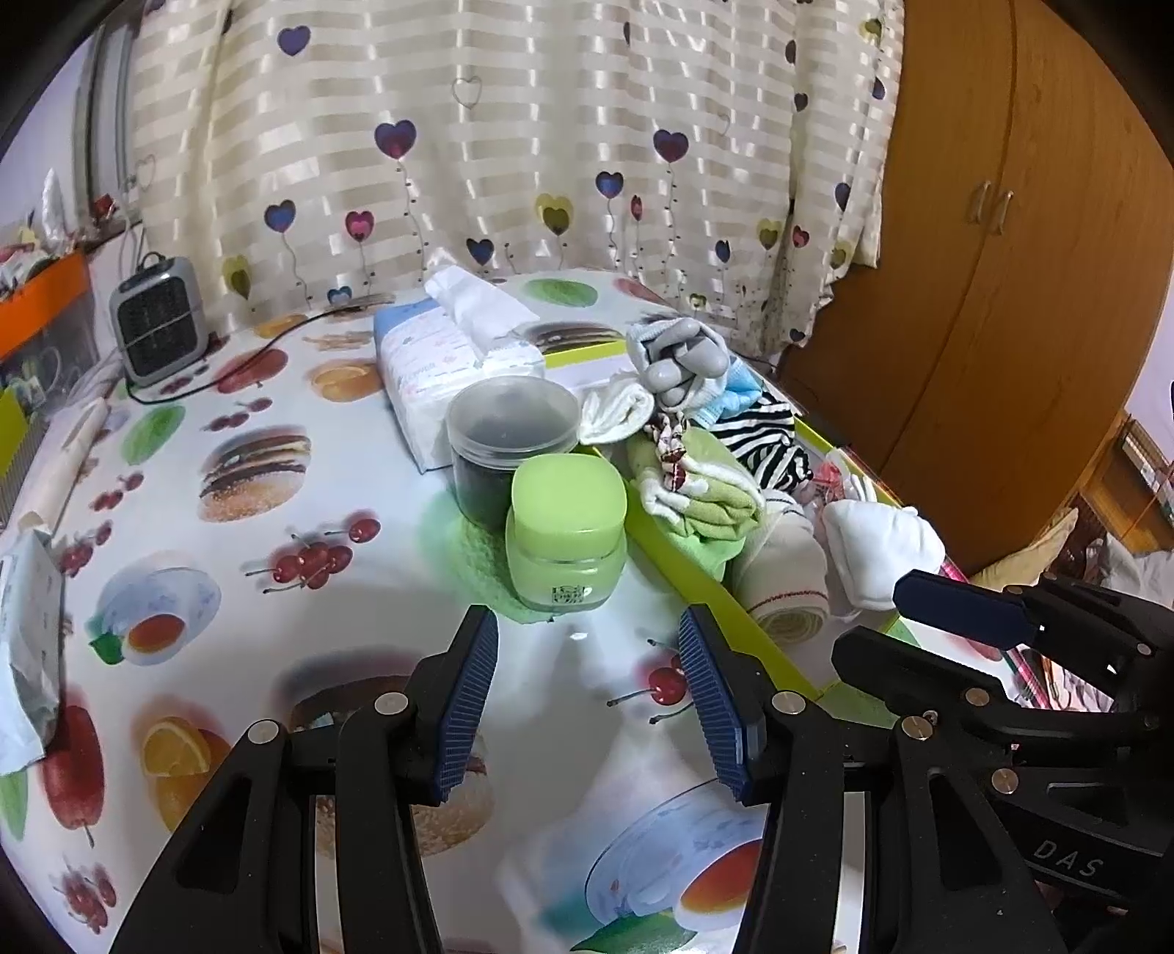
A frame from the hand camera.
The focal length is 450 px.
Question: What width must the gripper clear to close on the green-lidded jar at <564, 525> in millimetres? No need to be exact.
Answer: 48mm

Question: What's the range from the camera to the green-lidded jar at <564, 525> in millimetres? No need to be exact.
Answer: 173mm

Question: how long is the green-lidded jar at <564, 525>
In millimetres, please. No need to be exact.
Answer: 71mm

